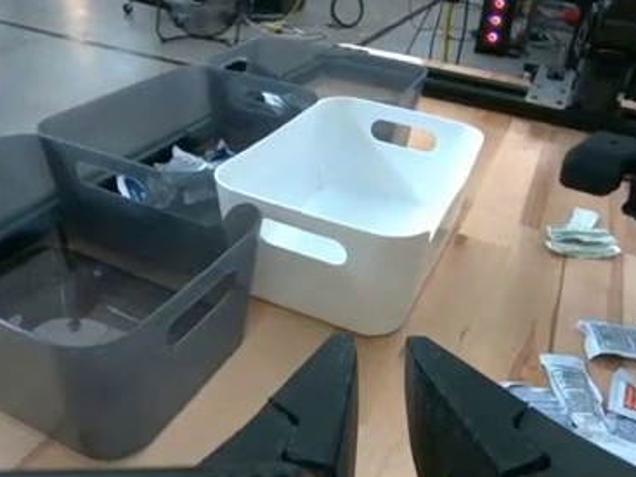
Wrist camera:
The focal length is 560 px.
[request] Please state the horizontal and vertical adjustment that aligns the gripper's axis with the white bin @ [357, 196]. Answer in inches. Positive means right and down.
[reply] [0.4, 2.6]
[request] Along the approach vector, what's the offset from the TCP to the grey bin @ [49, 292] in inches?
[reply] 9.9
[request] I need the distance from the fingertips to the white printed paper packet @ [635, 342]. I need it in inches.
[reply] 13.0
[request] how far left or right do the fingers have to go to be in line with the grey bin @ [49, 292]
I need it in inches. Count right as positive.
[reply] -8.0
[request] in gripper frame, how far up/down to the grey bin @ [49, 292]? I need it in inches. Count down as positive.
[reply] 3.7
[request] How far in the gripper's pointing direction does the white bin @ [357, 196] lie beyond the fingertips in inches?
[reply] 15.9
